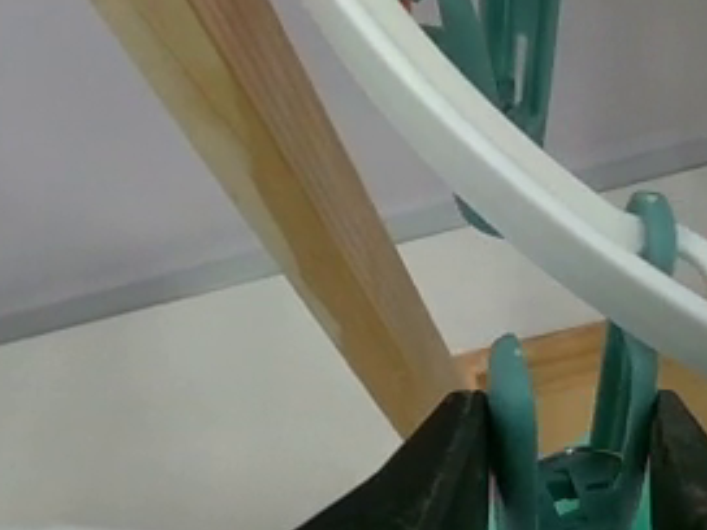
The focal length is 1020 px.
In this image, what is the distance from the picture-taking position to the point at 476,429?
12.8 cm

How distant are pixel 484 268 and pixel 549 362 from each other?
0.117m

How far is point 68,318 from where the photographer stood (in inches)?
30.63

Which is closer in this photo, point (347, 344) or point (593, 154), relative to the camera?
point (347, 344)

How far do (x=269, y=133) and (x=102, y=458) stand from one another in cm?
52.0

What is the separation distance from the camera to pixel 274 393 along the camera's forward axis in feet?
2.243

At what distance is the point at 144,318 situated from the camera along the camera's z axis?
2.460ft

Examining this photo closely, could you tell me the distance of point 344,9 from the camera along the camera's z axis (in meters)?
0.119

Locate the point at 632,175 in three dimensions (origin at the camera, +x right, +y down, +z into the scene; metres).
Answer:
(0.193, -0.063, 0.687)

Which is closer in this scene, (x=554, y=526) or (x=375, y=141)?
(x=554, y=526)

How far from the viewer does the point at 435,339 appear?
0.364 meters

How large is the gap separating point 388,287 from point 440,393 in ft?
0.222

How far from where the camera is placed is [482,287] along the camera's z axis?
676 mm

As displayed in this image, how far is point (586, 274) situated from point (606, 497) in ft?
0.148

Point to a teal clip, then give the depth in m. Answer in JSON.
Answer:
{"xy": [539, 523], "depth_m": 0.137}

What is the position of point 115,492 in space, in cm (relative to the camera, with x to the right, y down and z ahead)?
(-14.8, 14.5, 68.2)

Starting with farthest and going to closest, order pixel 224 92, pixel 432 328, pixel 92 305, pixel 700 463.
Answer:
pixel 92 305
pixel 432 328
pixel 224 92
pixel 700 463

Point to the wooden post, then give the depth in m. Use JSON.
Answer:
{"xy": [209, 53], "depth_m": 0.201}

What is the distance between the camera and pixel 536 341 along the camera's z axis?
583 mm
